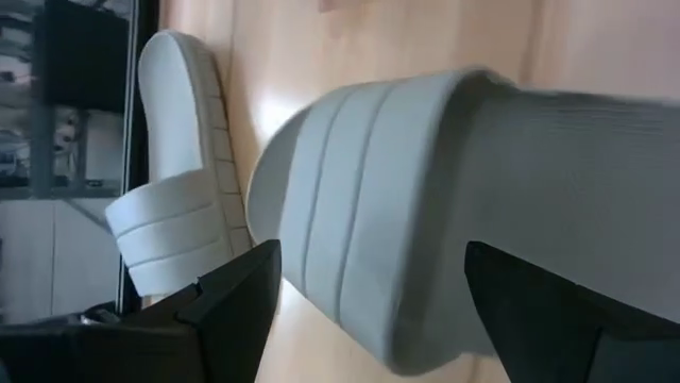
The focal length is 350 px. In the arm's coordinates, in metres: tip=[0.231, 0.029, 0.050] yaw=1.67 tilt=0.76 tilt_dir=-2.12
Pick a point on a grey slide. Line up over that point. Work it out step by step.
Grey slide: pixel (438, 161)
Going straight down, the gripper lands at: (386, 253)
Gap right in the image ≈ 0.018 m
Gap up in the image ≈ 0.029 m
Image right, in the arm's axes = (cos(yaw), sin(yaw)) = (cos(1.67), sin(1.67)) = (-0.099, 0.995)
Image up, in the arm's axes = (-sin(yaw), cos(yaw)) = (-0.995, -0.099)
Move = gap right × image right + gap up × image up = 0.018 × (-0.099, 0.995) + 0.029 × (-0.995, -0.099) = (-0.031, 0.015) m
Goal = tip + move = (0.231, 0.029) + (-0.031, 0.015) = (0.200, 0.044) m
Distance to move = √((-0.031)² + 0.015²) = 0.034 m
Lined up before the move (within 0.02 m)? 0.034 ≥ 0.02, so no
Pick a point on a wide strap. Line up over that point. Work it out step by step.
Wide strap: pixel (166, 217)
Going straight down, the gripper lands at: (386, 253)
Gap right in the image ≈ -0.168 m
Gap up in the image ≈ 0.014 m
Image right, in the arm's axes = (cos(yaw), sin(yaw)) = (cos(1.67), sin(1.67)) = (-0.099, 0.995)
Image up, in the arm's axes = (-sin(yaw), cos(yaw)) = (-0.995, -0.099)
Move = gap right × image right + gap up × image up = -0.168 × (-0.099, 0.995) + 0.014 × (-0.995, -0.099) = (0.003, -0.169) m
Goal = tip + move = (0.231, 0.029) + (0.003, -0.169) = (0.234, -0.140) m
Distance to move = √(0.003² + (-0.169)²) = 0.169 m
Lined up before the move (within 0.02 m)? 0.169 ≥ 0.02, so no
